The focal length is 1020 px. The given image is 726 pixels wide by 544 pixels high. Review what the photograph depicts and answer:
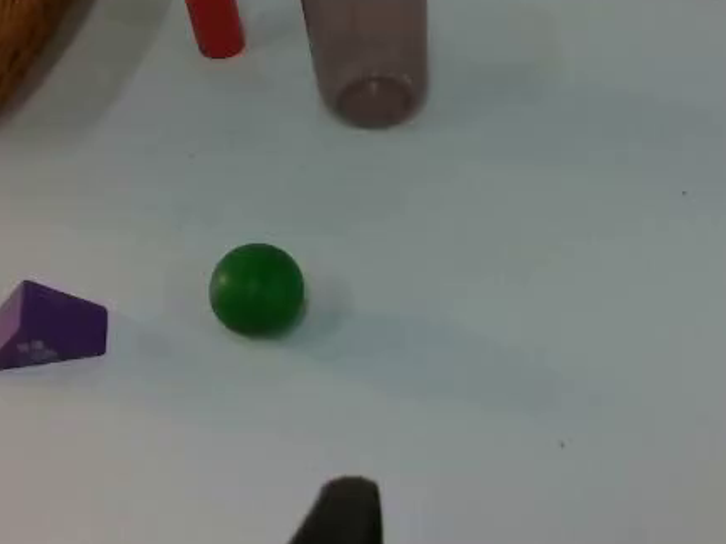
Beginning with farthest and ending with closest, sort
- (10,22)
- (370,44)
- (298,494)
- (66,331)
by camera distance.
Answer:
(10,22), (370,44), (66,331), (298,494)

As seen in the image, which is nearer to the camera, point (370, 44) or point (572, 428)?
point (572, 428)

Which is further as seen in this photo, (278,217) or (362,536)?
(278,217)

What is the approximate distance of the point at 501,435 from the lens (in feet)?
1.470

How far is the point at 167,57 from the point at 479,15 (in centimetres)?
19.7

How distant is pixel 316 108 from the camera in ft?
1.975

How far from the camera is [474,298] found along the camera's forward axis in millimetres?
500

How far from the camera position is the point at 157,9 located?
0.679m

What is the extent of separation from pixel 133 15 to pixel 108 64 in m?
0.051

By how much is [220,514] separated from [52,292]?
5.41 inches

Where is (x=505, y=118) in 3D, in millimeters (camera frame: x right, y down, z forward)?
(82, -89, 584)

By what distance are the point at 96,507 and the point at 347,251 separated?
174mm

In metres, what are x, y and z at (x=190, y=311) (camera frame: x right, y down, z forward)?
(-0.084, 0.019, 0.509)

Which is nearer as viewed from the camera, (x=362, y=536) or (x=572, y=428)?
(x=362, y=536)

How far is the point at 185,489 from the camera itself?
0.445 metres

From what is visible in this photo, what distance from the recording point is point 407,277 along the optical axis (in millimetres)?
512

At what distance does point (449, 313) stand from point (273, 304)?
3.41 inches

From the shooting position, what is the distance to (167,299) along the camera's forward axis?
0.515m

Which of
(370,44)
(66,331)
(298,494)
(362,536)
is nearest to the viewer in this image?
(362,536)

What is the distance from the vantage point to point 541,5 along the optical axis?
2.136 ft

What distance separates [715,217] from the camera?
521 millimetres

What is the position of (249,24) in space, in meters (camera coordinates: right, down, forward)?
(-0.072, -0.158, 0.661)

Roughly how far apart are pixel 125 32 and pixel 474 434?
36.9 cm
